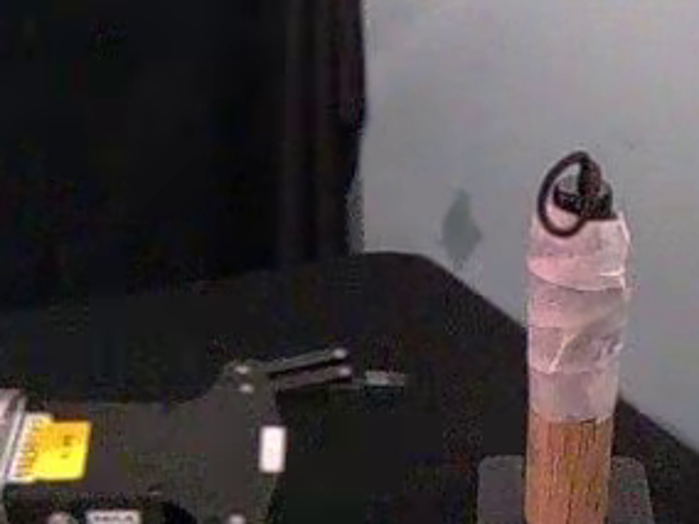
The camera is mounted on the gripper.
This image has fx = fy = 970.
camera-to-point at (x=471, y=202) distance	83.0 cm
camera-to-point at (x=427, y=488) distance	58.4 cm
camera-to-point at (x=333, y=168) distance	101.7 cm
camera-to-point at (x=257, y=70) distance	98.2 cm
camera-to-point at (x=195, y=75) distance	95.7 cm
